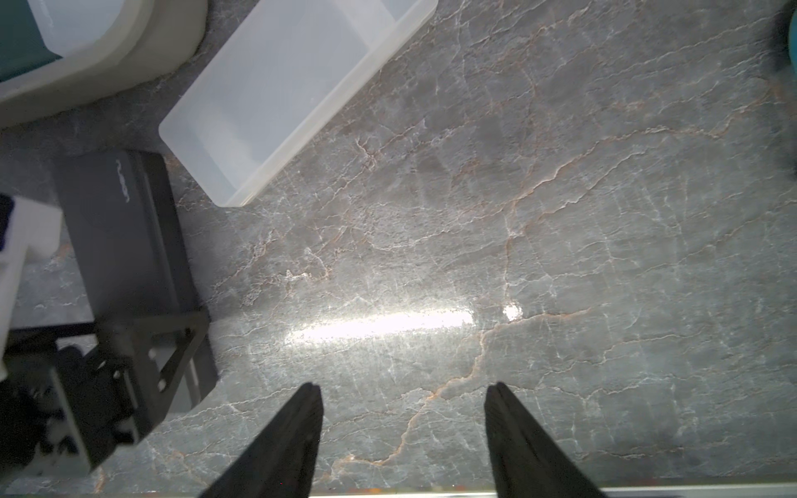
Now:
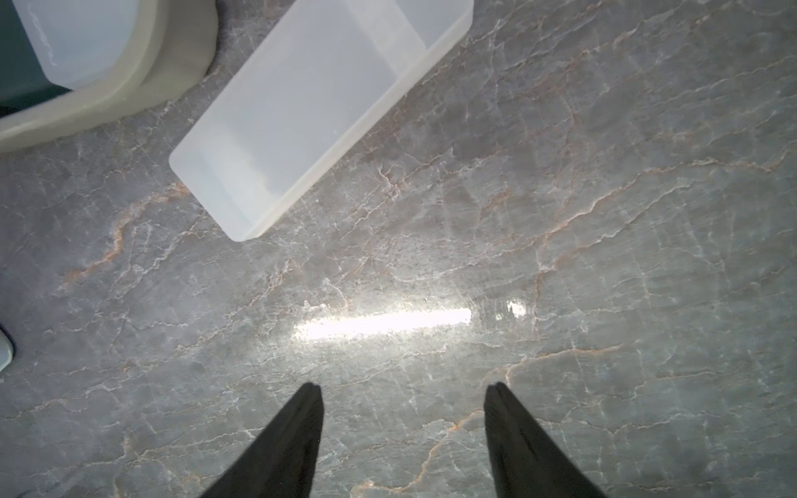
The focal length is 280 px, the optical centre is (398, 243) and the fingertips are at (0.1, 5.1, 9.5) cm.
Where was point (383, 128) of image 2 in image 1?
[360, 101]
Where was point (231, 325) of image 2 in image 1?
[216, 296]
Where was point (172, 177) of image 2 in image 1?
[163, 150]
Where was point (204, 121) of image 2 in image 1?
[191, 92]
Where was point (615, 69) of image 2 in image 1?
[570, 44]
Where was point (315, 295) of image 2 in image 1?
[297, 265]
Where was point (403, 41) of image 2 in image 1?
[375, 17]
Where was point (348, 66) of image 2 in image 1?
[324, 39]
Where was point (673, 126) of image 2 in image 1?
[626, 96]
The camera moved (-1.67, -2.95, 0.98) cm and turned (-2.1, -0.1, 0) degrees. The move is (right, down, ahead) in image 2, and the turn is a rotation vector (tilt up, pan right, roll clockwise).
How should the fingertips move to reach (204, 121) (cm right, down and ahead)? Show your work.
Match in image 1: (191, 92)
Lens distortion: small
Corrected for the turn = (191, 92) rotated by (2.1, 0.1, 0) degrees = (187, 79)
Shift in y = 79 - 121 = -42 px
Pixels from centre = 79 - 243 = -164 px
Depth = (focal length * move down - pixels from centre * move ahead) / shift = (280 * (-2.95) - (-164) * 0.98) / (-42) = (-826 - (-160.72)) / (-42) = -665.28 / (-42) = 15.8 cm
Right of the camera ≈ -11.1 cm
Down from the camera ≈ -6.5 cm
From the fingertips = (right, down, depth) - fingertips = (-11.1, -6.5, 15.8) - (0.1, 5.1, 9.5) = (-11.2, -11.6, 6.3) cm
Between the fingers? no
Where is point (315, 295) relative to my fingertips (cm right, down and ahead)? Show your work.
Match in image 1: (297, 265)
Lens distortion: small
Corrected for the turn = (297, 265) rotated by (2.1, 0.1, 0) degrees = (298, 255)
Shift in y = 255 - 295 = -40 px
Pixels from centre = 255 - 243 = 12 px
Depth = (focal length * move down - pixels from centre * move ahead) / shift = (280 * (-2.95) - 12 * 0.98) / (-40) = (-826 - 11.76) / (-40) = -837.76 / (-40) = 20.9 cm
Right of the camera ≈ -6.2 cm
Down from the camera ≈ 3.6 cm
From the fingertips = (right, down, depth) - fingertips = (-6.2, 3.6, 20.9) - (0.1, 5.1, 9.5) = (-6.3, -1.5, 11.4) cm
Between the fingers? no
